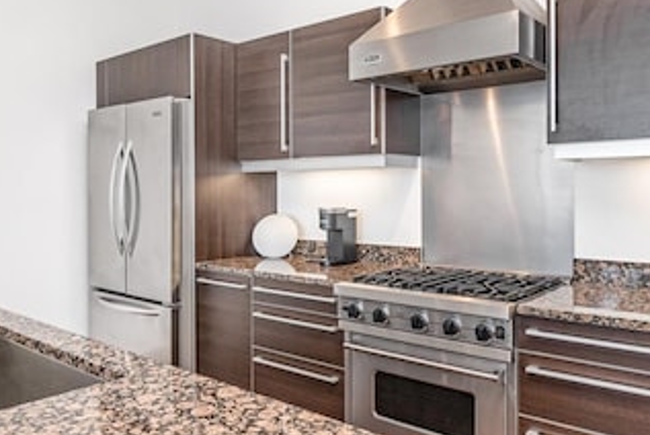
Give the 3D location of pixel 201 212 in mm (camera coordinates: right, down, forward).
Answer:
(-674, -29, 3209)

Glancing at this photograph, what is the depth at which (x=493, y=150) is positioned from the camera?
2789 mm

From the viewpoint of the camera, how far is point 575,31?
218cm

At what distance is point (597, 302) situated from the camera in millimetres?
2057

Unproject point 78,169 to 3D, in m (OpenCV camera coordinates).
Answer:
(-1.58, -0.31, 3.76)

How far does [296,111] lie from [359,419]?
1.59m

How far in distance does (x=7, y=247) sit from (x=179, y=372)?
2.70m

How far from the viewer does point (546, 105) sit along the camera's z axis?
2498 mm

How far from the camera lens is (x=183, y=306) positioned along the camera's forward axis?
124 inches

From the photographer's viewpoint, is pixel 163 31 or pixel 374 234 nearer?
pixel 374 234

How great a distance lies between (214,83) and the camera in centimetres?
331

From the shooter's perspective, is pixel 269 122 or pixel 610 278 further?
pixel 269 122

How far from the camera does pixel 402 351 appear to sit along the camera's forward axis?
234 centimetres

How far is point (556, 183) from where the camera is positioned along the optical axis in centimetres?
260

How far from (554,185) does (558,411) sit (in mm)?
1044

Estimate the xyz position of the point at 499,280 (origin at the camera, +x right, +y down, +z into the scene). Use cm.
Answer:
(76, 27, 257)

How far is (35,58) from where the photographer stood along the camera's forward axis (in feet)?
11.7

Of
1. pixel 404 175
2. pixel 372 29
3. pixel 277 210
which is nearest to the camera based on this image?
pixel 372 29

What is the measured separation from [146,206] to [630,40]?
8.03 ft

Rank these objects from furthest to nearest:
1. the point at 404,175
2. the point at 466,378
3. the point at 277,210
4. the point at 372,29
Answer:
the point at 277,210, the point at 404,175, the point at 372,29, the point at 466,378

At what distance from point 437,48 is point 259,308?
4.83 ft

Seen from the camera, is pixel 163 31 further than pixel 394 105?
Yes

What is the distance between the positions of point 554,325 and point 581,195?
794 millimetres
